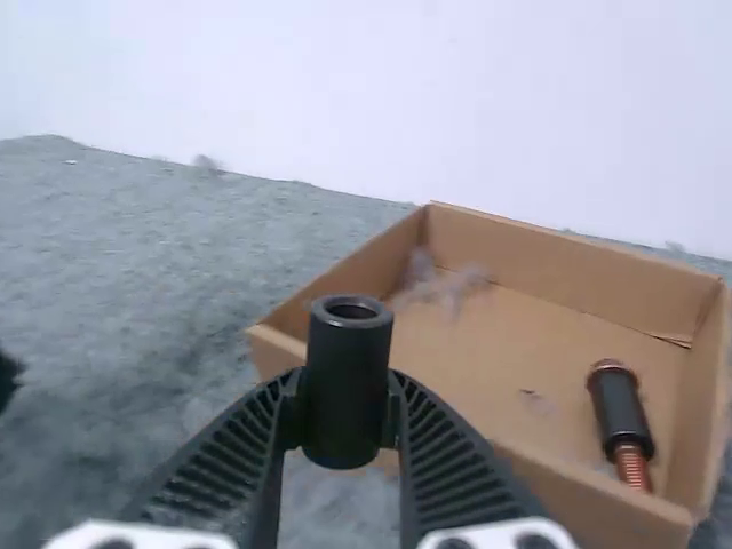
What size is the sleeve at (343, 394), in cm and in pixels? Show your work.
Actual size ≈ 3.9 cm
Edge pixels: (338, 468), (352, 295)
Size in the image = √((352 − 338)² + (468 − 295)²) = 174 px
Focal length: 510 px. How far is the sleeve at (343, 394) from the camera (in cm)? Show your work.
Depth = focal length × actual size / size in the image = 510 × 3.9 / 174 = 11.4 cm
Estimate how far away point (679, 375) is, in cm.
23.9
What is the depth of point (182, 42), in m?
0.46
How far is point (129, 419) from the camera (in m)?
0.22
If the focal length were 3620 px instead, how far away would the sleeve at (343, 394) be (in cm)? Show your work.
Depth = focal length × actual size / size in the image = 3620 × 3.9 / 174 = 81.1 cm
